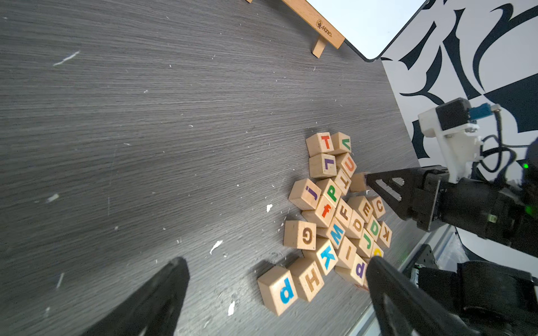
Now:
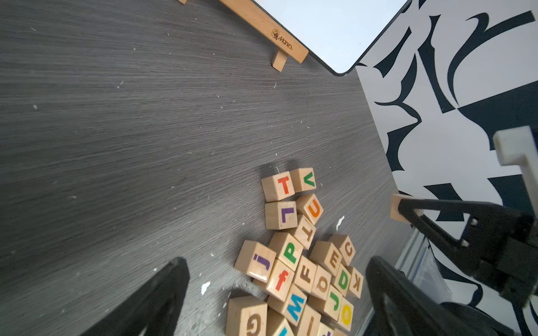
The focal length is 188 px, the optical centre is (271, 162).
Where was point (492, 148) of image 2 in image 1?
[519, 130]
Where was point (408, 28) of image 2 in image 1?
[433, 23]
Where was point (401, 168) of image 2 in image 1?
[427, 156]
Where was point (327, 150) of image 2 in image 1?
[357, 127]
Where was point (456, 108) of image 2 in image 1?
[482, 94]
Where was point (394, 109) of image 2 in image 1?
[419, 98]
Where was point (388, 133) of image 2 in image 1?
[413, 123]
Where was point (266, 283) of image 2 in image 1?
[314, 209]
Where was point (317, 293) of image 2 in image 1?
[353, 230]
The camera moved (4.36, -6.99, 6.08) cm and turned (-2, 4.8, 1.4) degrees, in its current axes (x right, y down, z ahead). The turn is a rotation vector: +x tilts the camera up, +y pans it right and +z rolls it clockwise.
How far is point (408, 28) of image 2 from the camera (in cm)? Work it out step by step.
Same point in image 1: (433, 23)
Lens distortion: small, but non-square pixels can throw off triangulation
Depth by eye ≈ 49.9 cm
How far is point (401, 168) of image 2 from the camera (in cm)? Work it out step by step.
Same point in image 1: (427, 156)
Lens distortion: small
Corrected for the turn = (427, 156) rotated by (2, -4.8, -1.4) degrees = (402, 147)
Shift in y = 147 - 168 = -21 px
Pixels from centre = 147 - 162 = -15 px
Depth = (focal length * move down - pixels from centre * move ahead) / shift = (188 * (-6.99) - (-15) * 6.08) / (-21) = (-1314.12 - (-91.2)) / (-21) = -1222.92 / (-21) = 58.2 cm
